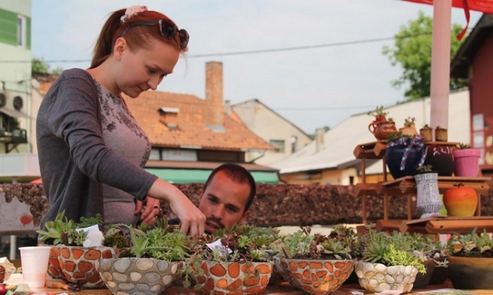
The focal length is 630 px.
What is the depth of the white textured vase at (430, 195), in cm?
310.9
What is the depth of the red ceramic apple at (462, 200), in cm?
323.2
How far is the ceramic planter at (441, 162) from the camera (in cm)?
319.9
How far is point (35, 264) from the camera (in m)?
1.72
